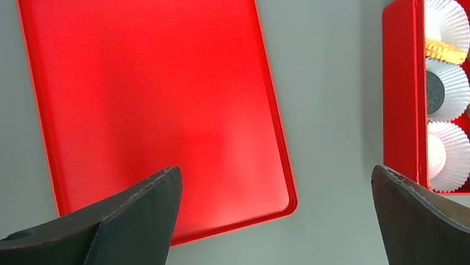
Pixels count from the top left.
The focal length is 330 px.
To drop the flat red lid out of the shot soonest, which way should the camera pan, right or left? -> right
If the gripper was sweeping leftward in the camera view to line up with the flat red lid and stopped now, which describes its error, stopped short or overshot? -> stopped short
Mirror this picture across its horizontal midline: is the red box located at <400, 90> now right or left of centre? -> right
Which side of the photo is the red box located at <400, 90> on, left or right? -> right
